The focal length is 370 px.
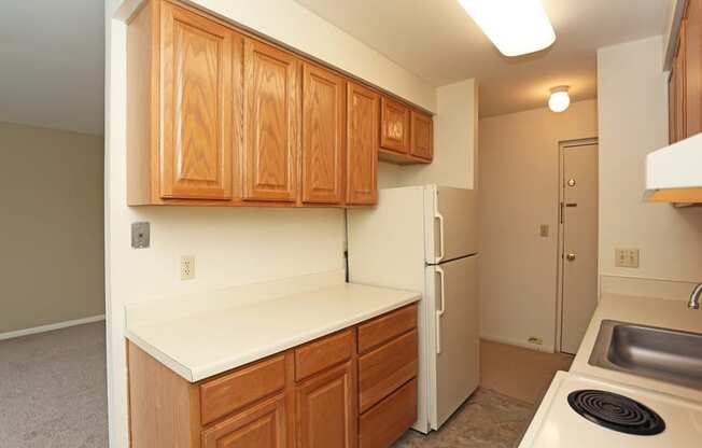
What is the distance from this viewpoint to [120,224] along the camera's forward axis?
1.55 m

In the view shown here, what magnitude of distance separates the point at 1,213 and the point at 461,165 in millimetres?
4888

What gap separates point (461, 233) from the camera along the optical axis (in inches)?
97.7

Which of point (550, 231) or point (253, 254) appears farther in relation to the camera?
point (550, 231)

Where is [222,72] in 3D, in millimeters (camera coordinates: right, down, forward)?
(-552, -649, 1569)

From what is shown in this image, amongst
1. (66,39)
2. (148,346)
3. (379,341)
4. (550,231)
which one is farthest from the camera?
(550,231)

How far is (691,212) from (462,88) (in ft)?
5.52

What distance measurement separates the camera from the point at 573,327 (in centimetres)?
346

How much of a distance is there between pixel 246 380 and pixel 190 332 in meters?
0.39

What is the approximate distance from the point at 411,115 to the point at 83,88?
2802 mm

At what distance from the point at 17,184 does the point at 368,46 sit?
14.3 ft

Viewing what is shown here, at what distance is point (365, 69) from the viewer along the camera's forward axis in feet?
7.60

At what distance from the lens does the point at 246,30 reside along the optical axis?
5.49ft

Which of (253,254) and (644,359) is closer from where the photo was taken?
(644,359)

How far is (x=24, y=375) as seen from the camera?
3070 mm

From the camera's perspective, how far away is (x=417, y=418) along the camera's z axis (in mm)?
2256

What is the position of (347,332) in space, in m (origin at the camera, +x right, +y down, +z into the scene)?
(-0.02, 0.51, 1.73)

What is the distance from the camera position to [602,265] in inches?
90.2

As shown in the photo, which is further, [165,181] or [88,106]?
[88,106]

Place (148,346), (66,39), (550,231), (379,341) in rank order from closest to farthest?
(148,346) → (379,341) → (66,39) → (550,231)

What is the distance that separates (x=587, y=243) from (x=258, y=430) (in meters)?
3.30

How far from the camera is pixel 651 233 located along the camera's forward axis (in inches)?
84.3

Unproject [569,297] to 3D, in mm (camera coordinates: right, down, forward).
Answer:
(2075, 702, 3480)
